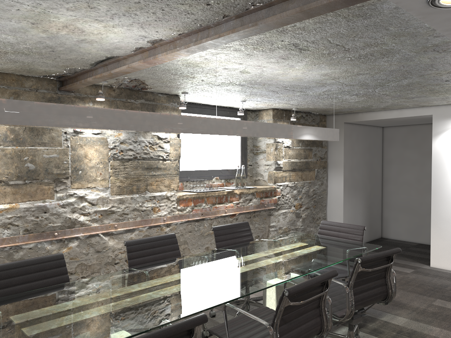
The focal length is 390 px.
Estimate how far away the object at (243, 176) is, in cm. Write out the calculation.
Opposite edges: (243, 165), (243, 188)
Actual span ≈ 29.8 cm
Apparent span = 188 - 165 = 23 px
Distance from the camera = focal length · actual span / apparent span = 390 · 29.8 / 23 = 505.3 cm
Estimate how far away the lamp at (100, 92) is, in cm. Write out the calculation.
Opposite edges: (102, 83), (102, 101)
Actual span ≈ 15.9 cm
Apparent span = 101 - 83 = 18 px
Distance from the camera = focal length · actual span / apparent span = 390 · 15.9 / 18 = 344.5 cm
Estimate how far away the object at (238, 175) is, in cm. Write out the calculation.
Opposite edges: (238, 165), (238, 188)
Actual span ≈ 29.0 cm
Apparent span = 188 - 165 = 23 px
Distance from the camera = focal length · actual span / apparent span = 390 · 29.0 / 23 = 491.7 cm
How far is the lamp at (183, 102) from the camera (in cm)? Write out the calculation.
Opposite edges: (184, 91), (182, 109)
Actual span ≈ 18.8 cm
Apparent span = √((184 - 182)² + (109 - 91)²) = 18 px
Distance from the camera = focal length · actual span / apparent span = 390 · 18.8 / 18 = 407.3 cm
